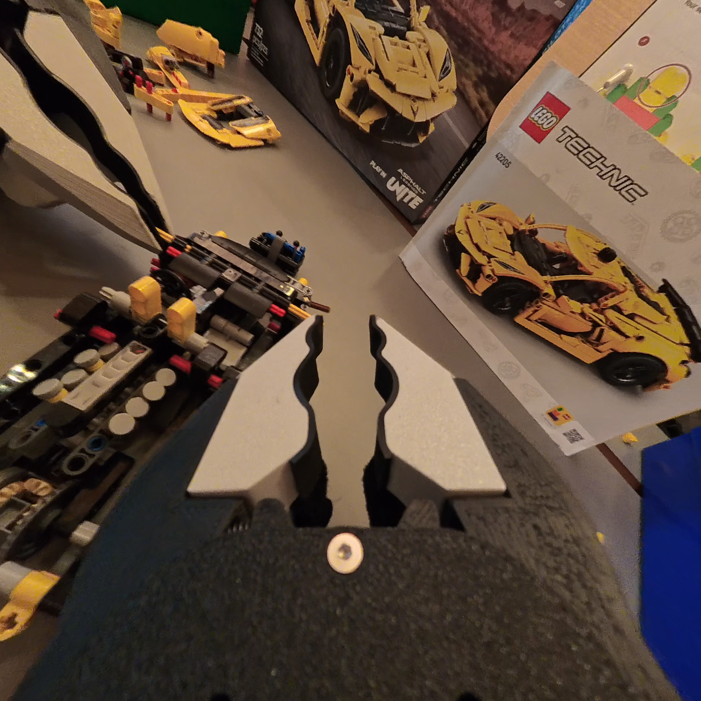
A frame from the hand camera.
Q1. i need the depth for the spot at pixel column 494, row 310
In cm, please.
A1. Maybe 29.0 centimetres.

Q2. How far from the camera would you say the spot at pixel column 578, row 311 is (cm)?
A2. That's 25.0 centimetres.

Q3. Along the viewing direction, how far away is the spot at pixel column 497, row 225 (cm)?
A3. About 26.6 centimetres from the camera.

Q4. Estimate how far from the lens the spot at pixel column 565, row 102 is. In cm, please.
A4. It's roughly 21.6 centimetres from the lens.

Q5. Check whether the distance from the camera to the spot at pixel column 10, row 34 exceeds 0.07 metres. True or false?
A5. True.

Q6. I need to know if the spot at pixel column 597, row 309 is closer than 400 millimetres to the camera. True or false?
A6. True.

